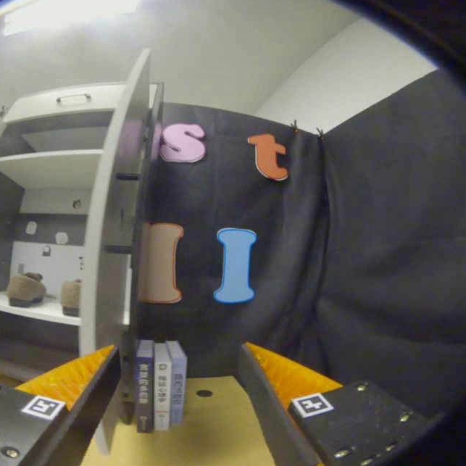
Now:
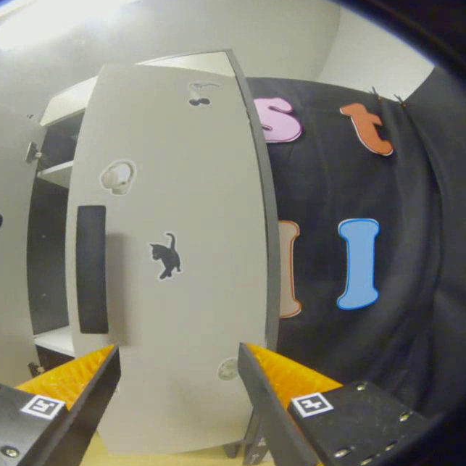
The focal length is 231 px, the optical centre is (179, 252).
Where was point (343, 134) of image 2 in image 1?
[242, 159]
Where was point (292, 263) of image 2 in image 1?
[173, 258]
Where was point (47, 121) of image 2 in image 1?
[9, 119]
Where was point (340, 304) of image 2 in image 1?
[217, 297]
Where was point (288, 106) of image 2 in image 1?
[201, 133]
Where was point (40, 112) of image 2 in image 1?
[6, 110]
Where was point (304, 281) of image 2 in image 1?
[184, 274]
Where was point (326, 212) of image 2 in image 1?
[209, 221]
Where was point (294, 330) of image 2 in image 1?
[171, 315]
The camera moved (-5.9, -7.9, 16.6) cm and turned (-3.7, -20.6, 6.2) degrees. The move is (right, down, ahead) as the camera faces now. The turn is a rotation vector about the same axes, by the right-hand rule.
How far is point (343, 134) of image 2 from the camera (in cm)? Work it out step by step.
Match in image 1: (242, 159)
Lens distortion: too large to triangulate
Depth by eye ≈ 54.9 cm
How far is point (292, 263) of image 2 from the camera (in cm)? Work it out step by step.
Match in image 1: (173, 258)
Lens distortion: too large to triangulate
Depth by eye ≈ 62.4 cm
